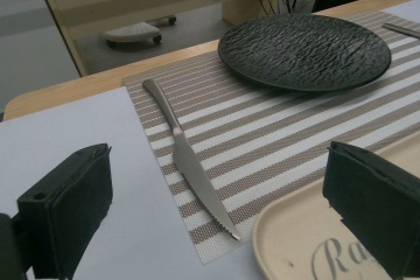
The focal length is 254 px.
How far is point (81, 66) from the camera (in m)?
1.293
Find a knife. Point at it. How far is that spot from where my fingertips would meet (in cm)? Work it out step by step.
Where the fingertips would meet: pixel (213, 156), depth ≈ 11.4 cm
Knife: pixel (186, 158), depth ≈ 23.4 cm
Forward = object depth − fingertip depth = 23.4 − 11.4 = 12.0 cm
Right of the fingertips ≈ -1.5 cm
Down from the fingertips ≈ 1.0 cm
Straight-line distance = √(forward² + right² + down²) = √(12.0² + (-1.5)² + 1.0²) = 12.1 cm
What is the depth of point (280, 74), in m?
0.303
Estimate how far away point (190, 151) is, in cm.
23.9
